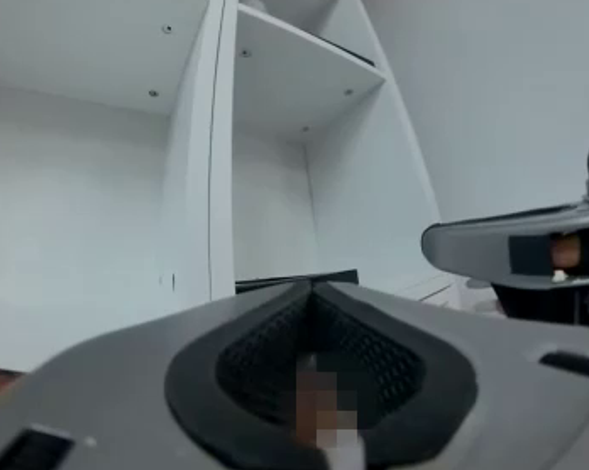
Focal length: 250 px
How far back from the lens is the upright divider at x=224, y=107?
177 millimeters, roughly.

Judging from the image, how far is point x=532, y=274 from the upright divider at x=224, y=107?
Best guess: 218 millimeters.

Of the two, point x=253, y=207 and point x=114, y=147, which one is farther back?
My answer is point x=253, y=207.

